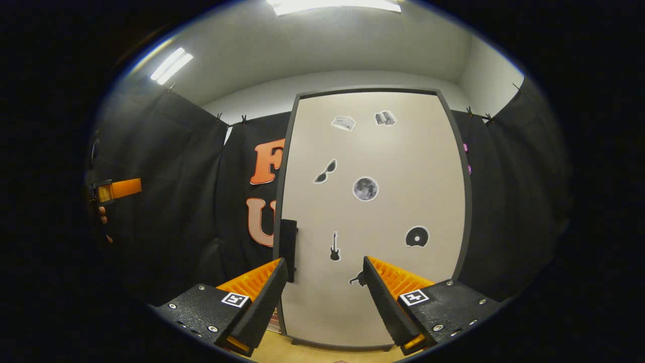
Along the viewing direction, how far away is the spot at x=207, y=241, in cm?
Depth: 81.6 cm.
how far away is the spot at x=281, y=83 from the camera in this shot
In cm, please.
I'd say 167.9 cm.
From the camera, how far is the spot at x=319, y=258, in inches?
It's roughly 12.0 in from the lens.
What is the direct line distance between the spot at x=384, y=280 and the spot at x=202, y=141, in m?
~1.409 m
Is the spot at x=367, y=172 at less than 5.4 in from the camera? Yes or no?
no
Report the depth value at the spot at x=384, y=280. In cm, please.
It's roughly 9.7 cm from the lens.
